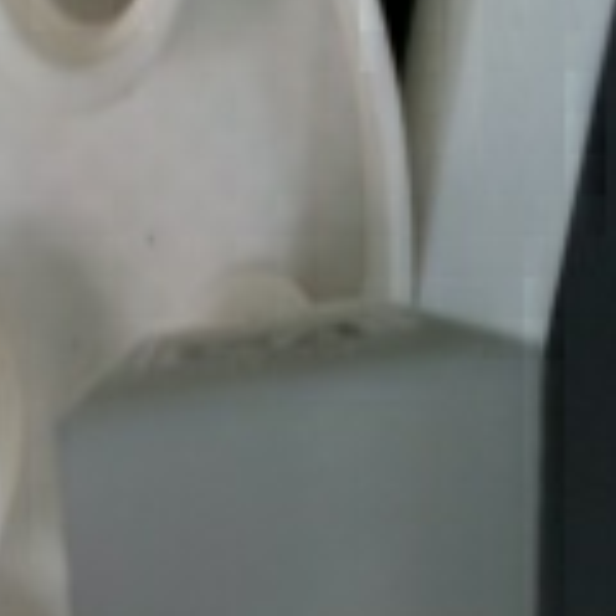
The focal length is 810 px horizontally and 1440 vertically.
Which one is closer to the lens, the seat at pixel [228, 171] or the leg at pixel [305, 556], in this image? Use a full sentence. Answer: Comparing how far the seat at pixel [228, 171] and the leg at pixel [305, 556] are from the camera, the nearer is the leg.
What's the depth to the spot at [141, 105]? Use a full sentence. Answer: The camera is separated from the spot at [141, 105] by 13.7 cm.
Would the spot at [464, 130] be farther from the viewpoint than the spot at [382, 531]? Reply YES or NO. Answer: YES.
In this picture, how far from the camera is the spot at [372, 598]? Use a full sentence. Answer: The spot at [372, 598] lies at roughly 6.9 cm from the camera.
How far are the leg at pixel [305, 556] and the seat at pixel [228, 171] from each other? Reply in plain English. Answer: Straight-line distance, the leg at pixel [305, 556] to the seat at pixel [228, 171]: 7.8 cm.
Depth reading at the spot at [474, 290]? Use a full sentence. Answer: Seen from the camera, the spot at [474, 290] lies at a depth of 12.7 cm.
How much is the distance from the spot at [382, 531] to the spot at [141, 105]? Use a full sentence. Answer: Between the spot at [382, 531] and the spot at [141, 105], the distance is 8.3 cm.
